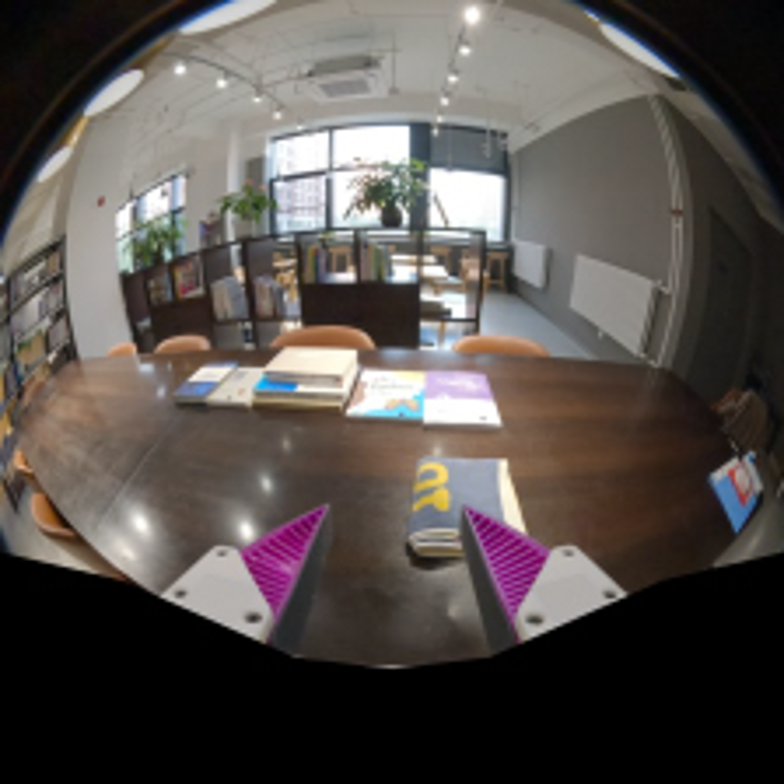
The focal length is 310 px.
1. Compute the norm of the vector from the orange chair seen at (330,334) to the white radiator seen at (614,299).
The orange chair seen at (330,334) and the white radiator seen at (614,299) sit about 105.6 in from each other.
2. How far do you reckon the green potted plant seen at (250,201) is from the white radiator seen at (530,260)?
The 3D distance between the green potted plant seen at (250,201) and the white radiator seen at (530,260) comes to 167.5 in.
